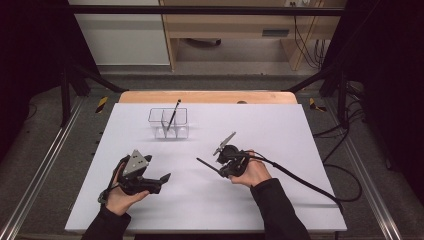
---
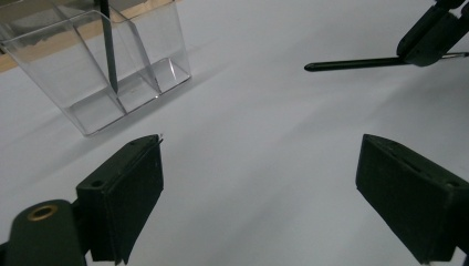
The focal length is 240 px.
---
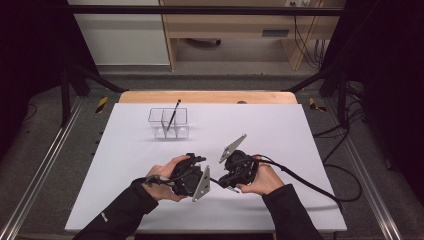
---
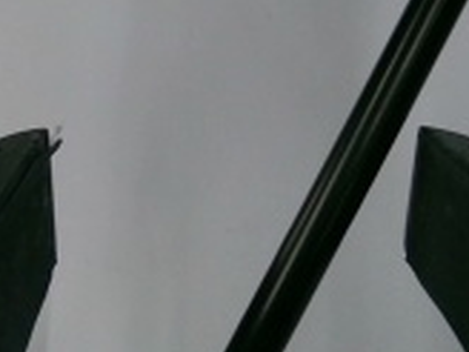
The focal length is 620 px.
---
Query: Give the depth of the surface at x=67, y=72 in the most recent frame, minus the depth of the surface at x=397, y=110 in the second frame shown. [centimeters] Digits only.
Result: 6.1
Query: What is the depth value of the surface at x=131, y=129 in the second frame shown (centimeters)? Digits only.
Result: 23.4
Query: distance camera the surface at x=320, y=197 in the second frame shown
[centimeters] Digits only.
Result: 18.2
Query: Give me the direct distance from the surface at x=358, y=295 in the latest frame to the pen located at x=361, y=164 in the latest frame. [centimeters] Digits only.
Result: 11.3
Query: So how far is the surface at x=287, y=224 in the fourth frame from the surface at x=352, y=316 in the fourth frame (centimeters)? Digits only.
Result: 3.6
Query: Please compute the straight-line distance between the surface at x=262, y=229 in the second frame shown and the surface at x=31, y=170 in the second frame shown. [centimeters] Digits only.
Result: 20.7
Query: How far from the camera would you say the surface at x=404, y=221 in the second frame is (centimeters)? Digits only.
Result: 7.4
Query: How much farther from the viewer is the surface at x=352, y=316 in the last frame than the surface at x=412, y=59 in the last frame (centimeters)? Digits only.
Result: 10.4
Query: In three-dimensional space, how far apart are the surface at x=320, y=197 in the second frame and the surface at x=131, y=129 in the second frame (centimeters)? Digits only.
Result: 18.2
